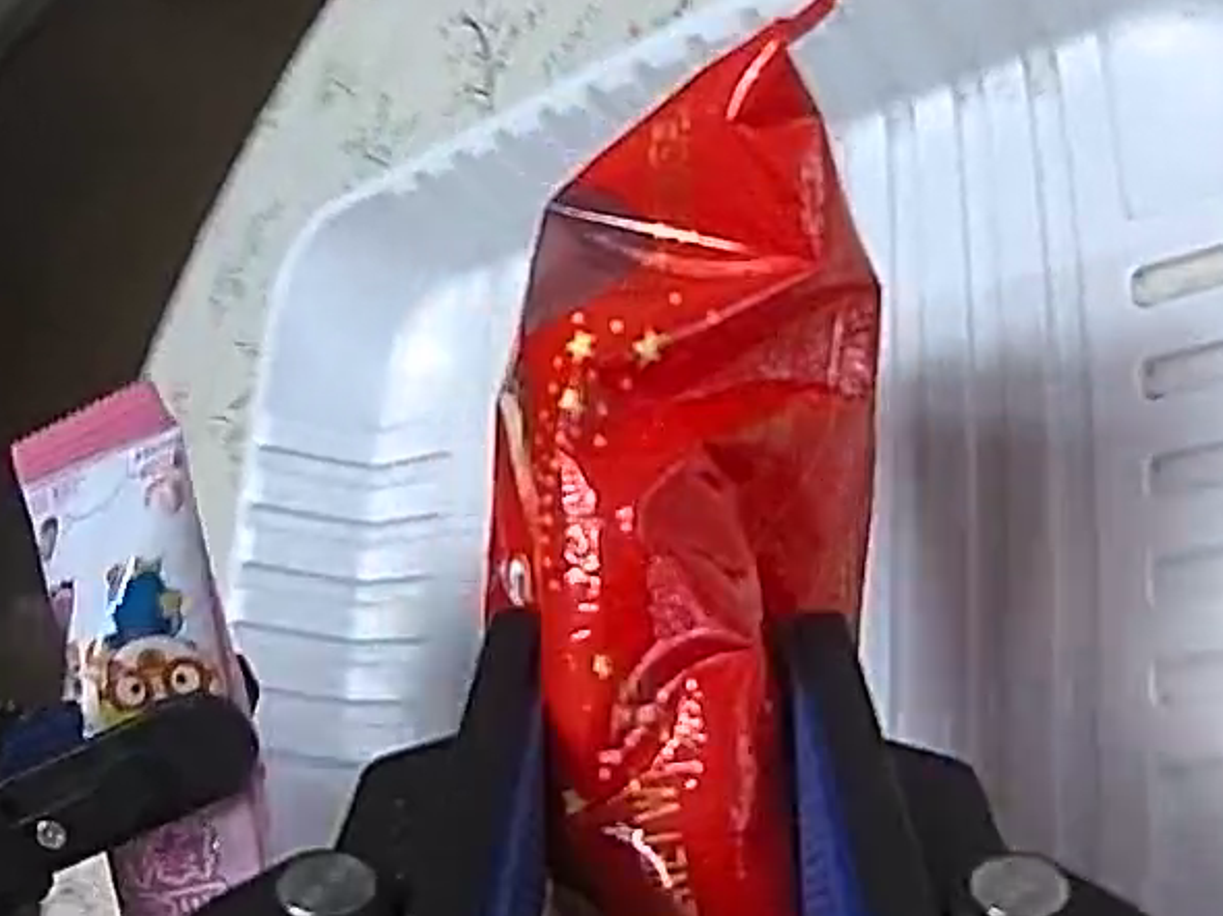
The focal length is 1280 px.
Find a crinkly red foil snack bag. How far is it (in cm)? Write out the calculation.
Position in the image: (691, 467)
Edge pixels: (486, 597), (863, 593)
Size in the image = sqrt((863 - 486)**2 + (597 - 593)**2) = 377 px
True size ~ 3.6 cm
Distance from the camera = focal length * true size / size in the image = 1280 * 3.6 / 377 = 12.2 cm
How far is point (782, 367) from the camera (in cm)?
12.1
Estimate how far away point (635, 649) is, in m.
0.10
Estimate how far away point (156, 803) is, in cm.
17.8
